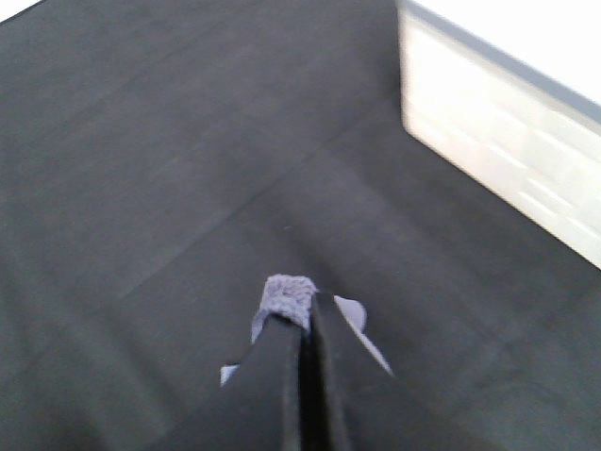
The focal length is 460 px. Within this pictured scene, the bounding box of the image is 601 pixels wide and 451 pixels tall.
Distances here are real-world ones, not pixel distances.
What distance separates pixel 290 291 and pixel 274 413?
4.8 centimetres

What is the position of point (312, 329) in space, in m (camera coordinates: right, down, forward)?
(0.003, 0.022, 0.100)

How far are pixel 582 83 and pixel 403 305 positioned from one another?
10.54 inches

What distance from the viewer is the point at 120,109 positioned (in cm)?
68.0

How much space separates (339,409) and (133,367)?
497mm

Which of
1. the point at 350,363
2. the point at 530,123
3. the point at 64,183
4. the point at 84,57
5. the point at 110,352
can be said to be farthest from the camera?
the point at 84,57

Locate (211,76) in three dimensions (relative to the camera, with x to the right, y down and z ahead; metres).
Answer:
(-0.132, -0.221, 0.686)

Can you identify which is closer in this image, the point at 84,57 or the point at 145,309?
the point at 145,309

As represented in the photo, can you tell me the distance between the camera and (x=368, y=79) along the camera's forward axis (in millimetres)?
644

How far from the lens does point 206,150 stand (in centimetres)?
62.8

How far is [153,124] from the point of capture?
2.167 feet

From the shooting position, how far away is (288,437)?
6.3 cm

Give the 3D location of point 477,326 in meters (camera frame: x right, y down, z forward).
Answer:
(0.181, 0.103, 0.484)

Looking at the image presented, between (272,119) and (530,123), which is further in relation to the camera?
(272,119)

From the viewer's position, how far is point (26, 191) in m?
0.636

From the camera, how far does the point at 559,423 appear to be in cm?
43.9

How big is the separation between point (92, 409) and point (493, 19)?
1.761ft

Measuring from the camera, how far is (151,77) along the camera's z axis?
700 millimetres

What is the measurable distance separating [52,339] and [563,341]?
21.45 inches

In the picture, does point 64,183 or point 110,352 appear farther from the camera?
point 64,183

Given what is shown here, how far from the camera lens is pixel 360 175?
1.902ft

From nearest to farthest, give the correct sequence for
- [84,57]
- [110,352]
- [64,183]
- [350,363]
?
[350,363] → [110,352] → [64,183] → [84,57]

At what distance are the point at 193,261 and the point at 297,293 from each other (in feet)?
1.517
